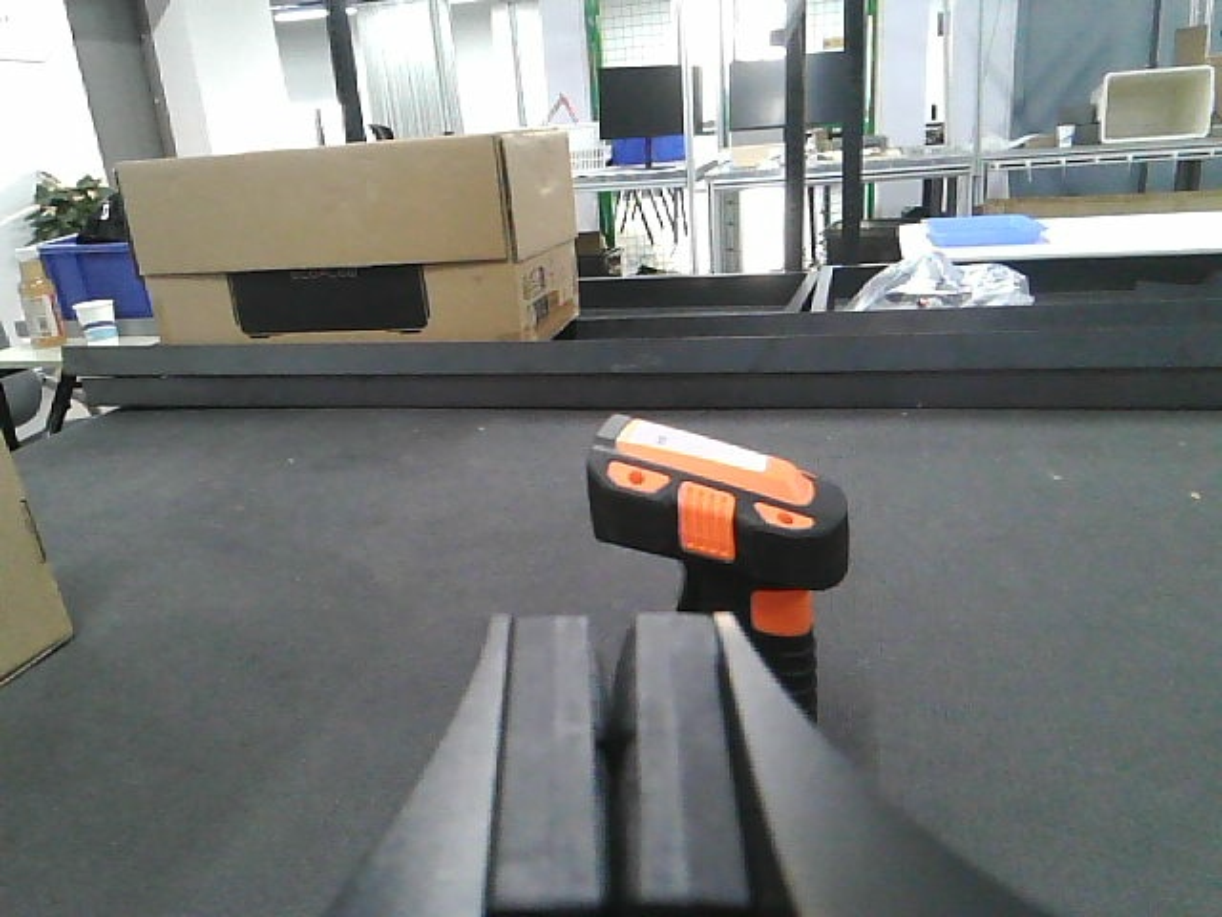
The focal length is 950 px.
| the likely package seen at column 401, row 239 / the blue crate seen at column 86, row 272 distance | 1178mm |
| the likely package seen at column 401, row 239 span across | 220mm |
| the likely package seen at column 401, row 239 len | 532mm |
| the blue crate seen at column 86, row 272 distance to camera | 1916mm |
